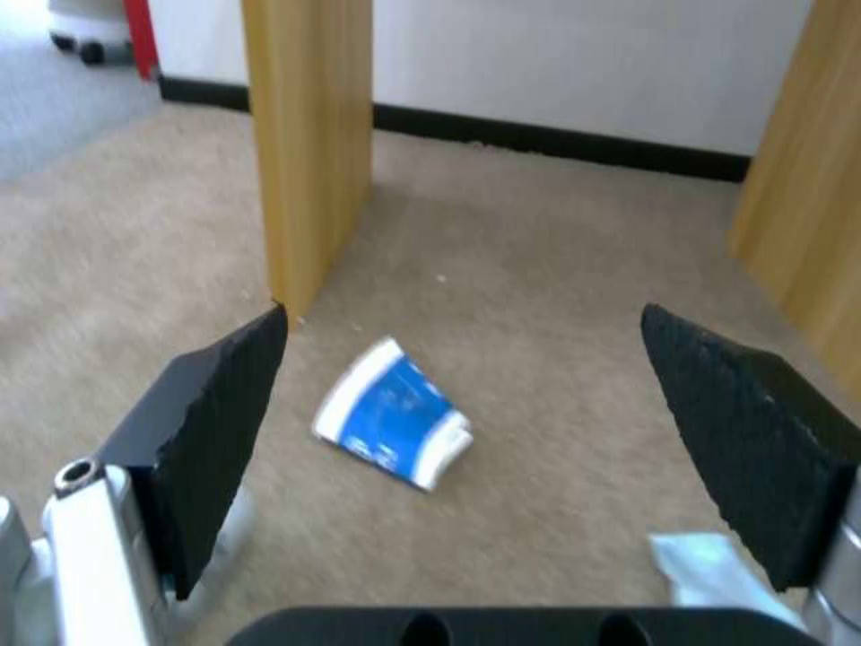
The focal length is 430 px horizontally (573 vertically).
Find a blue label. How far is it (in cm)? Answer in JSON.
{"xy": [390, 423], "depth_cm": 40.8}
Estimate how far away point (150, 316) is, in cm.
52.0
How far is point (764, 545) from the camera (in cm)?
8.3
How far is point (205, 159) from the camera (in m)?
0.84
